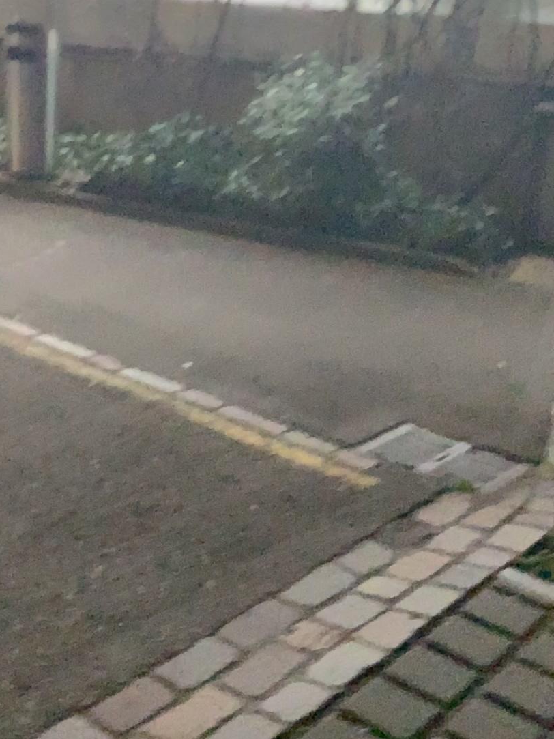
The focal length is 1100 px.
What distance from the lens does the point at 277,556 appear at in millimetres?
3121

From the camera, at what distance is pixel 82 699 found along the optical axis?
2.37 metres

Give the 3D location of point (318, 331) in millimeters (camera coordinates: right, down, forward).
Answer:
(184, -171, 4953)

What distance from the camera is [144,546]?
3079 millimetres

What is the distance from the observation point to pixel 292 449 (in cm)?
386

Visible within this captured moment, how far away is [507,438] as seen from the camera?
4.24 m

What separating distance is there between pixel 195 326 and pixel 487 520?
1872 millimetres

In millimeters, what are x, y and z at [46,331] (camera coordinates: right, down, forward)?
(-1011, -168, 4769)

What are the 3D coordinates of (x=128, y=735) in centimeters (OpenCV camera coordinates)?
(-31, 76, 226)

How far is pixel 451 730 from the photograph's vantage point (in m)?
2.39

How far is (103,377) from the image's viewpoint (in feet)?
14.1

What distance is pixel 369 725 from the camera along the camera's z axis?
2371 millimetres

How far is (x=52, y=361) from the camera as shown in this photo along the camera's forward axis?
14.5 ft

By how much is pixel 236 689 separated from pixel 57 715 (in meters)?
0.41
